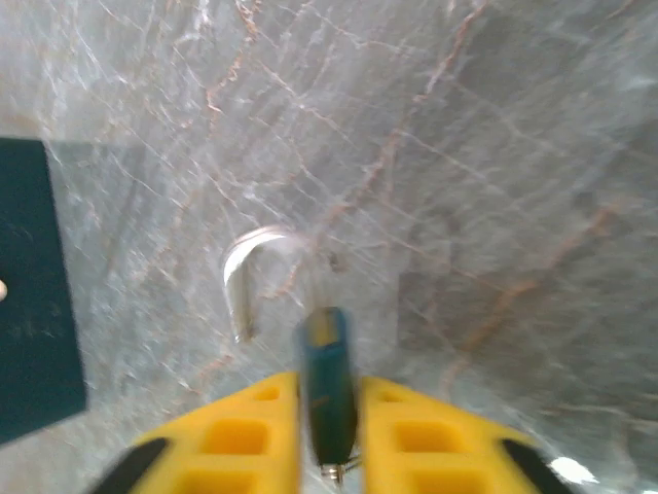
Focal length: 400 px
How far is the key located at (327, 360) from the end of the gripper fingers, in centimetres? 1.2 cm
